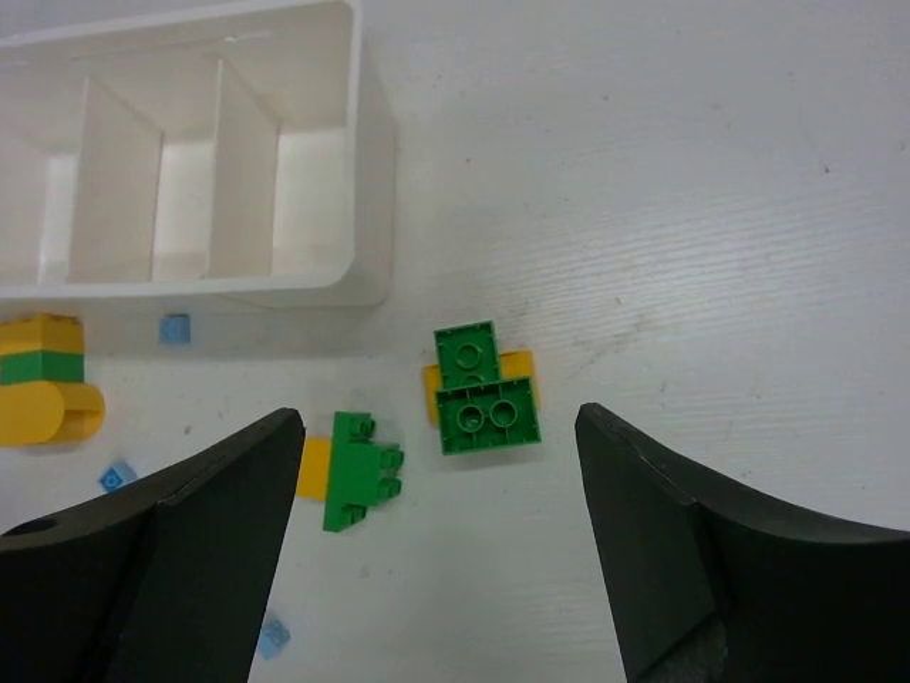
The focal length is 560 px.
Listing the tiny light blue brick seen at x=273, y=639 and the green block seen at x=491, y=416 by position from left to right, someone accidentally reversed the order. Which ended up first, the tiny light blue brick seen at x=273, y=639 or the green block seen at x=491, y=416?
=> the green block
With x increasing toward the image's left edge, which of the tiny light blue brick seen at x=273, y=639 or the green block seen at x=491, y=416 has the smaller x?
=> the green block
